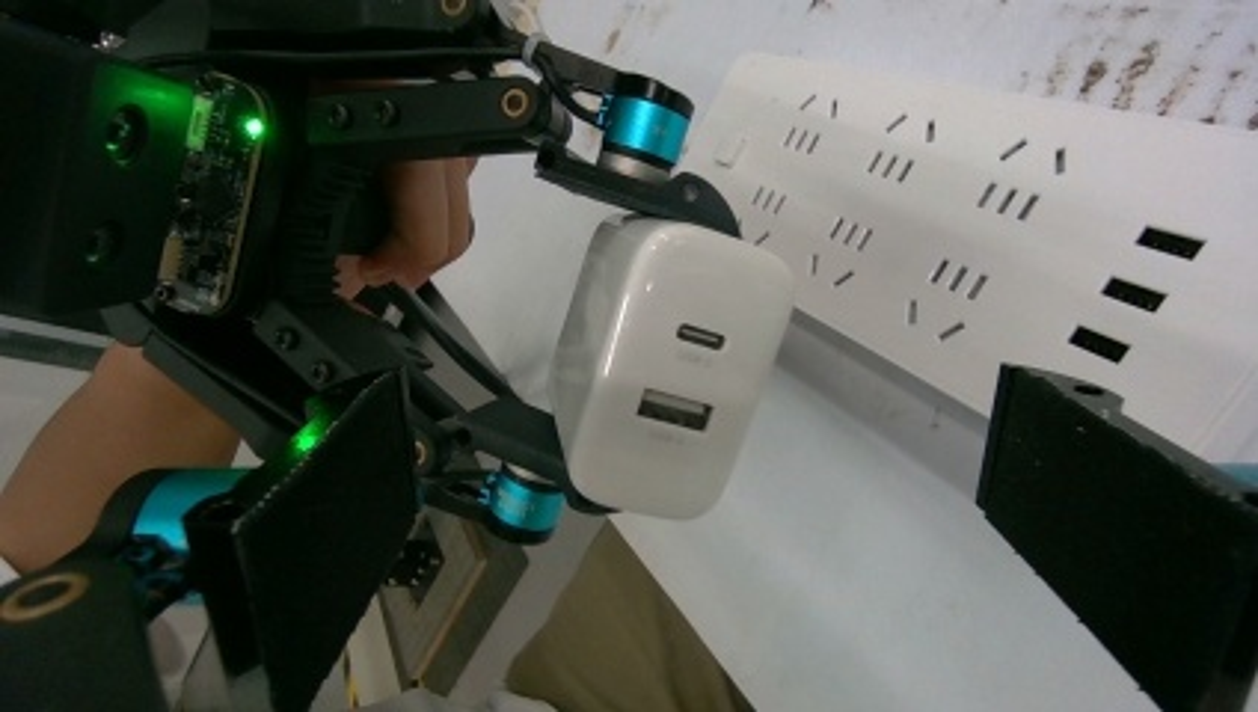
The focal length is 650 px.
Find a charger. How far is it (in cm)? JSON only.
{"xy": [669, 369], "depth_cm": 10.1}
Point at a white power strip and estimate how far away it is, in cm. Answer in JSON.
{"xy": [965, 179], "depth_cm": 19.4}
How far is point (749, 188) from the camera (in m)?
0.259
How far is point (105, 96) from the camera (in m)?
0.105
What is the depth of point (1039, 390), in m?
0.087
